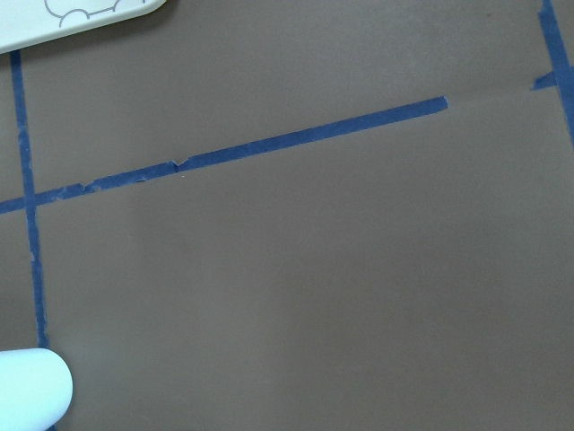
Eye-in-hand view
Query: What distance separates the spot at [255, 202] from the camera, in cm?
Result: 29.6 centimeters
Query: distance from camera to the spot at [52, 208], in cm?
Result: 32.8 centimeters
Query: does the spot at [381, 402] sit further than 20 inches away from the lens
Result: No
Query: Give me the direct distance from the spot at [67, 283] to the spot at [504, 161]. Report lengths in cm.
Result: 32.5 centimeters
